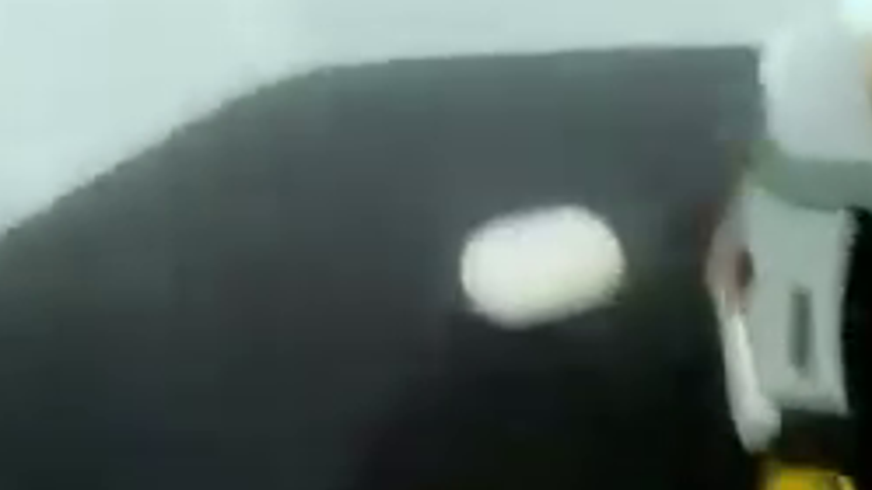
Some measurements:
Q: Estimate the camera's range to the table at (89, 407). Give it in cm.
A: 28.5 cm
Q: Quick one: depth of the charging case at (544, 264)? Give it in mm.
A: 270 mm
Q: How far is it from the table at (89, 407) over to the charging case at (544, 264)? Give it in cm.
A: 19.1 cm
